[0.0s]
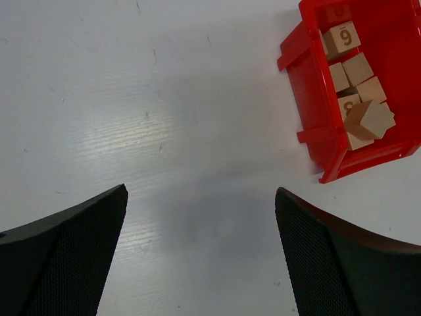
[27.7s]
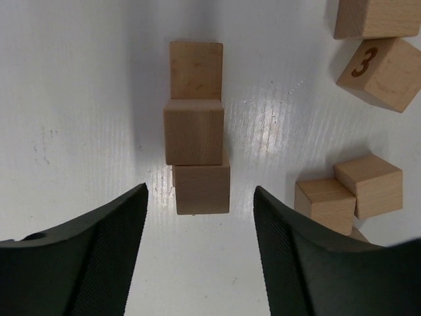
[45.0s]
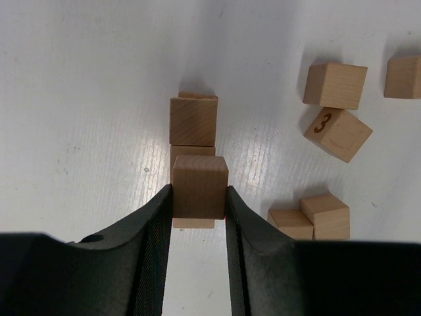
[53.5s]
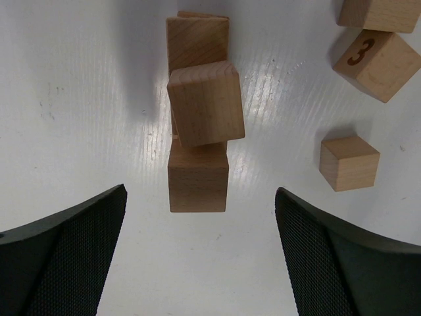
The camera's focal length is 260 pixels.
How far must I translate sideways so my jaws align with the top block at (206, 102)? right: 0.4 cm
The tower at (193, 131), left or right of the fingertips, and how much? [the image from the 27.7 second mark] left: 0.2 cm
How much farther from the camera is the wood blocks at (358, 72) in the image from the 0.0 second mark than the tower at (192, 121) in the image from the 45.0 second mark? 12.4 cm
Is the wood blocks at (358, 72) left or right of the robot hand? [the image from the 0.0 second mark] right
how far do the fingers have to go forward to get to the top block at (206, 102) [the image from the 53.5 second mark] roughly 0.7 cm
